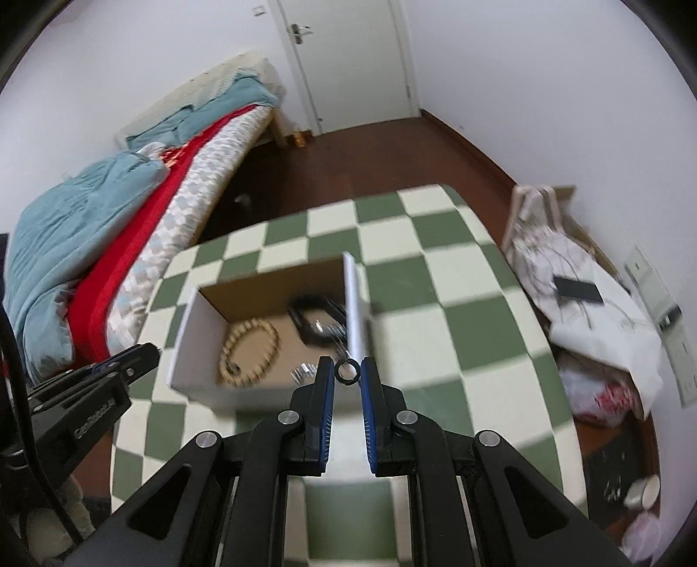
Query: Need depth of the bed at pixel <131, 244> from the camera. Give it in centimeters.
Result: ~49.3 cm
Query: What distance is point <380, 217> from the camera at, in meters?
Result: ~0.389 m
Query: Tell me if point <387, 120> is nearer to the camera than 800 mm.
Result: No
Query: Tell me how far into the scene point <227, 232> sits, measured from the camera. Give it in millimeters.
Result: ~1325 mm
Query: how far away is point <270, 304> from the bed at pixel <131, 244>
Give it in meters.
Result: ~0.502 m
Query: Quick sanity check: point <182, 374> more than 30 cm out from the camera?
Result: No
